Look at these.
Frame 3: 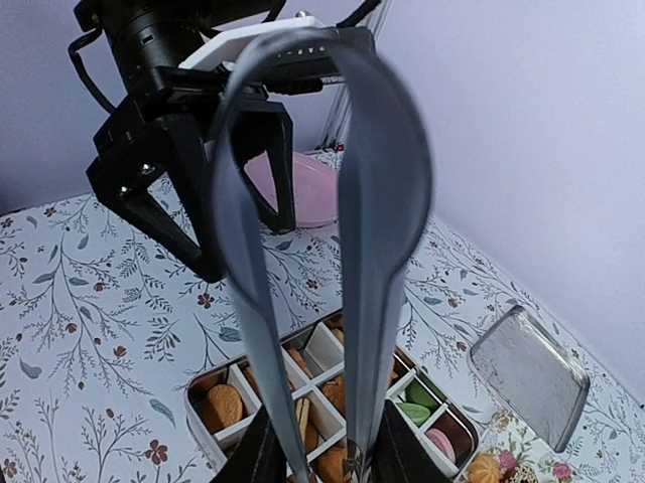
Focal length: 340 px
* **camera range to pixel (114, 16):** 15.1 centimetres.
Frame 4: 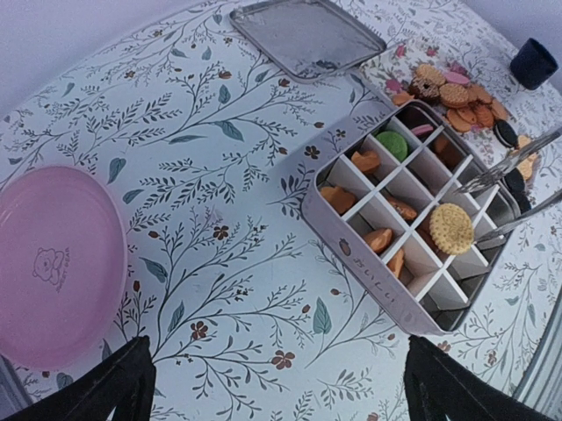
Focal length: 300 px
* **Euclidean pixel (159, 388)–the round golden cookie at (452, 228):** 29.0 centimetres.
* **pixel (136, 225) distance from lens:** 26.2 centimetres.
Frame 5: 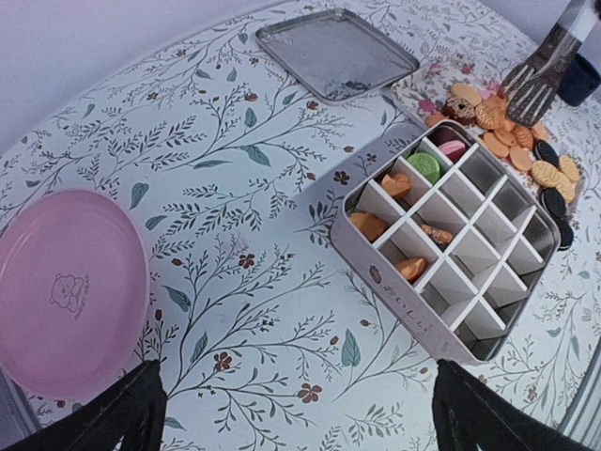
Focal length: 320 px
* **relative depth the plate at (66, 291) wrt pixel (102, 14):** -5.8 centimetres.
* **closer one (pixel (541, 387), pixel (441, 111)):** Pixel (541, 387).
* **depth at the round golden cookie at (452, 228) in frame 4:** 23.2 centimetres.
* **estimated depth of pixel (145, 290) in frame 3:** 31.8 centimetres.
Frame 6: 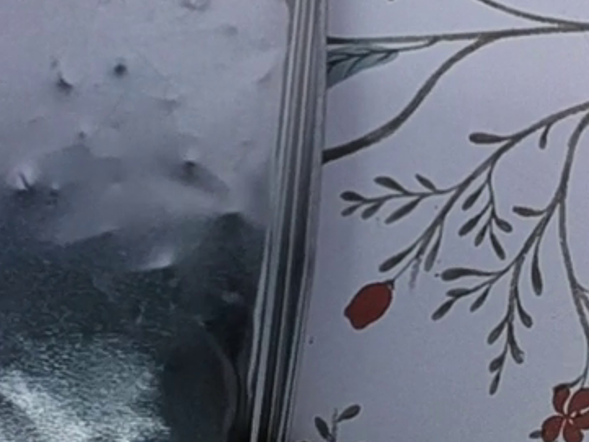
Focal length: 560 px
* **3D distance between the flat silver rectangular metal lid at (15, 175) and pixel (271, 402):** 7.0 centimetres.
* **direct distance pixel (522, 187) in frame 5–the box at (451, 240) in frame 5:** 11.5 centimetres.
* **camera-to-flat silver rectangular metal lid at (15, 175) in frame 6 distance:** 10.8 centimetres.
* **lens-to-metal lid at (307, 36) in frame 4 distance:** 39.2 centimetres.
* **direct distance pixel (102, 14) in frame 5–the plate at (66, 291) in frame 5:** 34.2 centimetres.
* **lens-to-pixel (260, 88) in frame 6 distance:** 10.7 centimetres.
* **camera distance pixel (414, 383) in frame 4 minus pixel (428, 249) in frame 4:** -14.8 centimetres.
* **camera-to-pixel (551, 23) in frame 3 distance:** 39.1 centimetres.
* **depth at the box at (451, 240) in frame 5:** 25.2 centimetres.
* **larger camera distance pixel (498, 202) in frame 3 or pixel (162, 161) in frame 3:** Pixel (498, 202) in frame 3.
